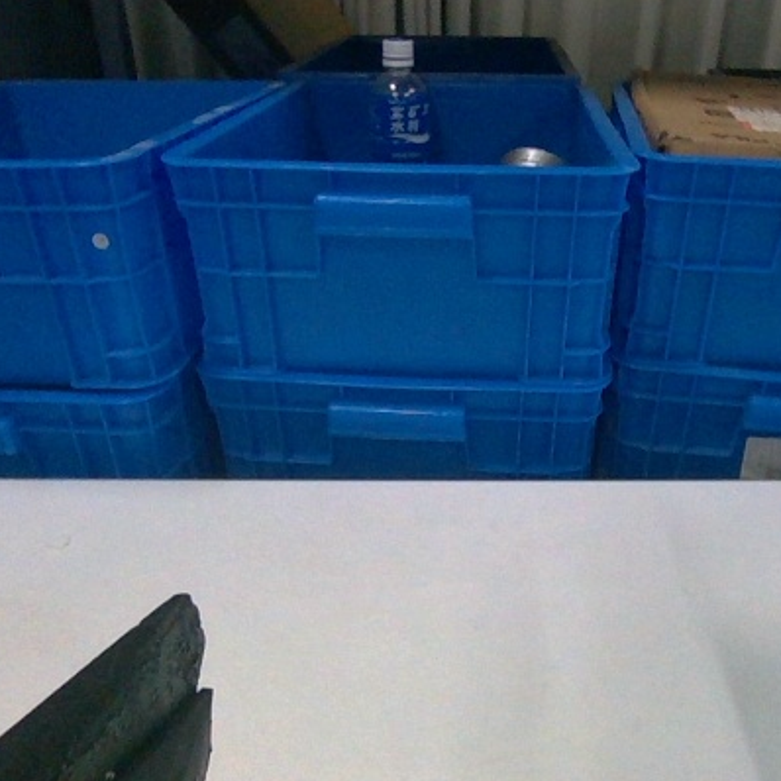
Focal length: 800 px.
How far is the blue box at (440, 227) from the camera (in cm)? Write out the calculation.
True size ~ 29.1 cm
Opposite edges: (188, 225), (616, 230)
Size in the image = sqrt((616 - 188)**2 + (230 - 225)**2) = 428 px
Depth = focal length * true size / size in the image = 800 * 29.1 / 428 = 54.4 cm
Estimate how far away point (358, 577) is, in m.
0.485
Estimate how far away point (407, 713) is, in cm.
39.6
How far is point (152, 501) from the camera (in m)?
0.552
